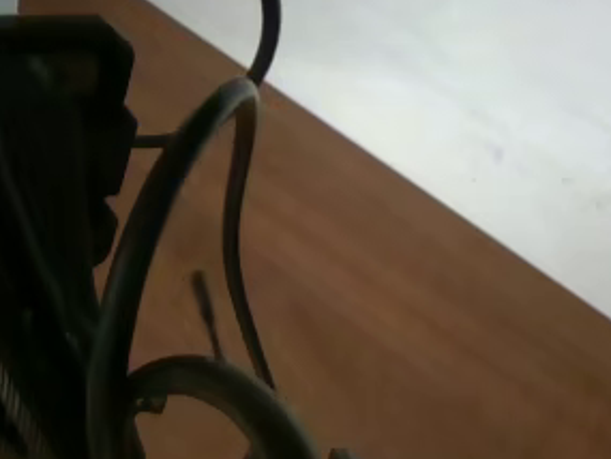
> Please compare the spot at <13, 39> and the spot at <65, 226> and say which is nearer to the camera. Reply in plain English.
Comparing how far the spot at <13, 39> and the spot at <65, 226> are from the camera, the nearer is the spot at <65, 226>.
> How far from the camera would you say the spot at <20, 337> is? Measure in centimetres. Reply in plain English.
The spot at <20, 337> sits 12.1 cm from the camera.
> Estimate how far from the lens the spot at <31, 136> is. Measure in centimetres. Reply in plain English.
As far as I can tell, the spot at <31, 136> is 13.8 cm from the camera.
> Which one is more in the foreground, the spot at <284, 350> or the spot at <166, 67>? Reply in plain English.
Of the spot at <284, 350> and the spot at <166, 67>, the one in front from the camera's view is the spot at <284, 350>.
> How far does the spot at <374, 191> lie from the point of view of this shot? Measure in centimetres. Reply in plain English.
From where the picture was taken, the spot at <374, 191> is about 64.5 cm away.
